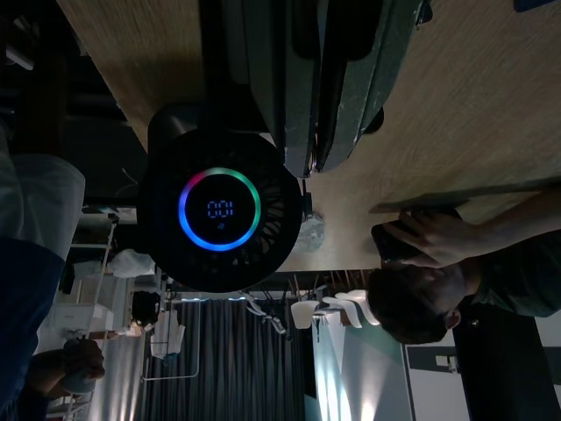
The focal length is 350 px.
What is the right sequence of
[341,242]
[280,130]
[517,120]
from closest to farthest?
1. [280,130]
2. [517,120]
3. [341,242]

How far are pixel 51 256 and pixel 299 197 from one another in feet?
2.560

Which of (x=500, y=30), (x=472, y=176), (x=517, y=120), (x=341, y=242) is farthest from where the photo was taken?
(x=341, y=242)

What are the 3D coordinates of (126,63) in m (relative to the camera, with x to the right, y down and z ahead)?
(-0.123, -0.118, 0.277)

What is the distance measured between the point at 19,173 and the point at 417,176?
0.870 meters

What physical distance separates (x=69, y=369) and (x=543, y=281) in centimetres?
108.1

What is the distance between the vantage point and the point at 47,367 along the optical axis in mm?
915

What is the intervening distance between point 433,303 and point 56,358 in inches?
37.17

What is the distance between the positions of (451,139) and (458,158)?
0.196 feet

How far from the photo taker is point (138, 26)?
24.6 cm

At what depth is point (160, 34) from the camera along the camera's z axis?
25.2cm

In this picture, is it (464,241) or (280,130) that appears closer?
(280,130)

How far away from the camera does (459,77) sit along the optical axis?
0.318 meters

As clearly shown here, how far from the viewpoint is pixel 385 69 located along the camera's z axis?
6.8 centimetres

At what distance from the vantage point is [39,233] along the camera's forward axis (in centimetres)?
79.9

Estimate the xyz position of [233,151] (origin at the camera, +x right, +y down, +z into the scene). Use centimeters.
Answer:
(-3.7, -4.7, 26.5)

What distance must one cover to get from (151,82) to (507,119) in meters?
0.366

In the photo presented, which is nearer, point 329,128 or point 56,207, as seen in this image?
point 329,128

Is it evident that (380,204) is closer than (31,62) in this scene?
Yes

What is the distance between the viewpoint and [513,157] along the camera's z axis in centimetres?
47.3

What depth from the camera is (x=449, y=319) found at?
31.11 inches

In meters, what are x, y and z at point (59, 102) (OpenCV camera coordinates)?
(-0.598, -0.300, 0.943)

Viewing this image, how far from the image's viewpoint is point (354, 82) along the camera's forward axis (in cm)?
7.0
